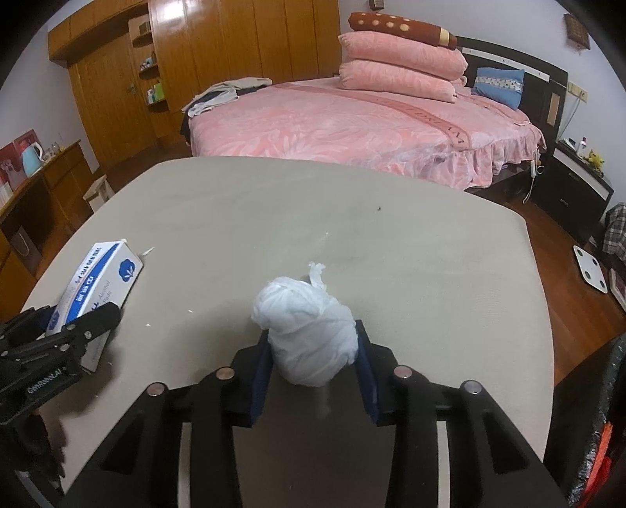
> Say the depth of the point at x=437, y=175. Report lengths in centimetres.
Seen from the camera, the point at x=437, y=175 lies at a depth of 58.2 cm.
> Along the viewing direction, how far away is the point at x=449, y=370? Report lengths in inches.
The range from the camera to the point at x=449, y=370 is 4.2 in.
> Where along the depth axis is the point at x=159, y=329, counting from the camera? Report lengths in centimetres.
Relative to the camera, the point at x=159, y=329 sits at a depth of 13.3 cm.
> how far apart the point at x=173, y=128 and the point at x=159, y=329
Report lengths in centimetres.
The segment joining the point at x=173, y=128 and the point at x=159, y=329 has a length of 306.6 cm.
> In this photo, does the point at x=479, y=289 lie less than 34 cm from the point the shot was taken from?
Yes.
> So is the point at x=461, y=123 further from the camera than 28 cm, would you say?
Yes.
